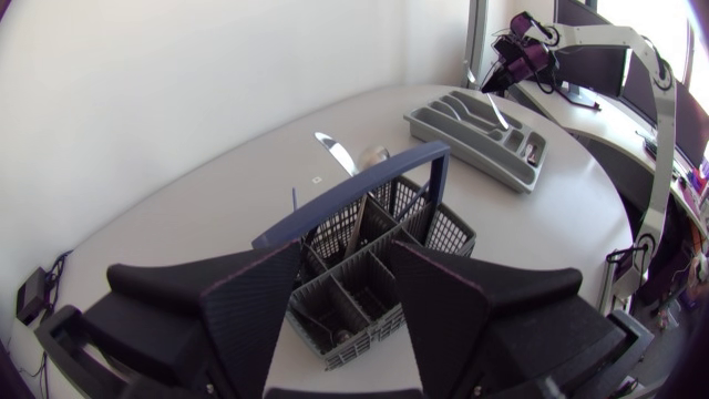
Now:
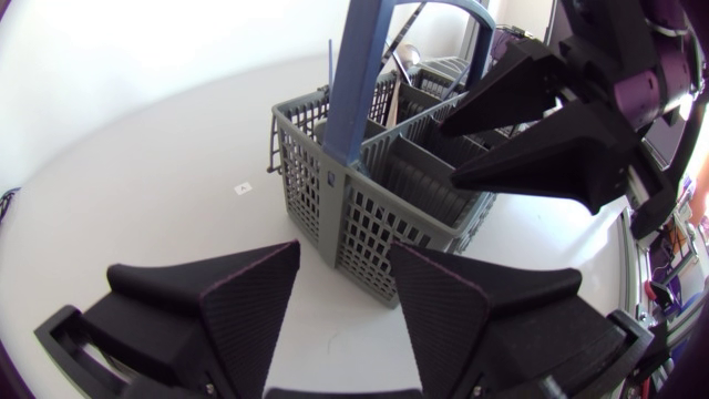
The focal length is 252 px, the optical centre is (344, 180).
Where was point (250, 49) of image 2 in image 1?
[254, 117]
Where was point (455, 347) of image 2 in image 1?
on the gripper
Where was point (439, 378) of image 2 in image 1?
on the gripper
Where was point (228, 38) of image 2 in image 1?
[231, 112]
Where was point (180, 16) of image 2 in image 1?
[183, 102]
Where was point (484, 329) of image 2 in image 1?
on the gripper
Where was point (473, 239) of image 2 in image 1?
hidden
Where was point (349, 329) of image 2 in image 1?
[314, 370]
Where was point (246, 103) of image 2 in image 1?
[253, 182]
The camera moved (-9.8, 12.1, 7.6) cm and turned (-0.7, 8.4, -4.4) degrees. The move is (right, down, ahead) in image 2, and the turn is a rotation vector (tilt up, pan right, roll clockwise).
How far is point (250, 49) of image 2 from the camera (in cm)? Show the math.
Match in image 1: (254, 117)
Lens distortion: too large to triangulate
Depth by eye ≈ 53.2 cm
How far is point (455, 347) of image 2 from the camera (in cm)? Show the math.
Match in image 1: it moves with the camera, so can't triangulate
Depth by eye ≈ 4.7 cm
